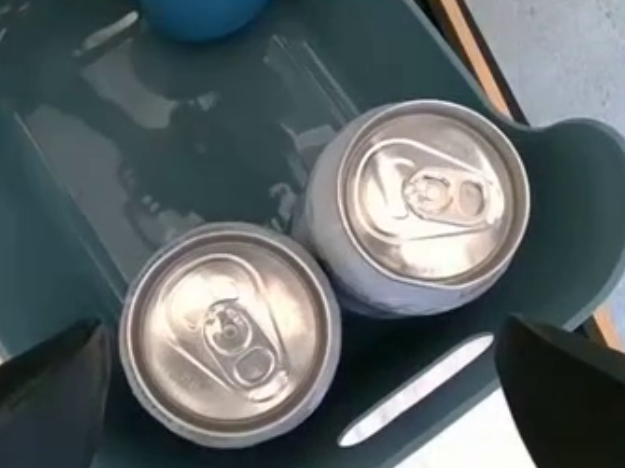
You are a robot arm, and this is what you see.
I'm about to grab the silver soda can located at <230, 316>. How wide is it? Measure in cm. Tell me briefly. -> The true width of the silver soda can located at <230, 316> is 6.1 cm.
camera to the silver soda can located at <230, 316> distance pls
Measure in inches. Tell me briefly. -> The silver soda can located at <230, 316> sits 6.7 in from the camera.
